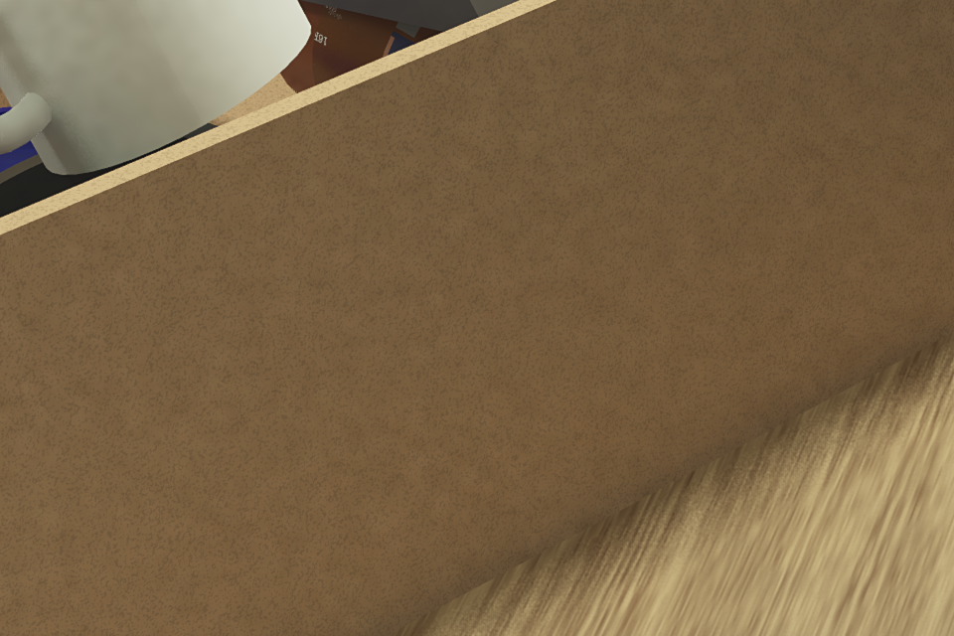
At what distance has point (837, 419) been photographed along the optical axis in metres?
1.115

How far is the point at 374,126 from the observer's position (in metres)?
0.945

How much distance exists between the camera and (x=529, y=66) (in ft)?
3.203

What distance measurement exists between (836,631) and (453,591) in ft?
0.345

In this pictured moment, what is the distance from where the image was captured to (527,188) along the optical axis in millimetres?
994

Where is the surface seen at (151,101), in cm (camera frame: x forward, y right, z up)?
(101.8, -8.8, 5.8)

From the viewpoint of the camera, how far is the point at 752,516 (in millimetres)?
1072

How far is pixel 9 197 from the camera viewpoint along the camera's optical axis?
3.489 ft

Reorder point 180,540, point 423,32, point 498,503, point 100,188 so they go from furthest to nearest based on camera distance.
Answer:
point 423,32, point 498,503, point 180,540, point 100,188

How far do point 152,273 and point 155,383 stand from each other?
0.031 metres

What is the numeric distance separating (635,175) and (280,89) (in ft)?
0.967

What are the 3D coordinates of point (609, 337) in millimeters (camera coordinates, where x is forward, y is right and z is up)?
(1042, 37, -5)

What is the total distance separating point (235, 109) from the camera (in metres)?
1.281

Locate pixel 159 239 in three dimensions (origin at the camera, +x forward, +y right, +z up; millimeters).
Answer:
(909, -76, 19)

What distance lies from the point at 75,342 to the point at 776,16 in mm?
241

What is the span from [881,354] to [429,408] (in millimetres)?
190

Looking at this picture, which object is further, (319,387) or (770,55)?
(770,55)

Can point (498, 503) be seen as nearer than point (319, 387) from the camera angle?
No

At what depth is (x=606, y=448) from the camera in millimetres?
1060

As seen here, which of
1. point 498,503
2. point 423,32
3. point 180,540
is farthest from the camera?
point 423,32

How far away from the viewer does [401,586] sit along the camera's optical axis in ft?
3.351

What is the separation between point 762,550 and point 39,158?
0.762ft

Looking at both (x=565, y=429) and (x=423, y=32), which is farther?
(x=423, y=32)
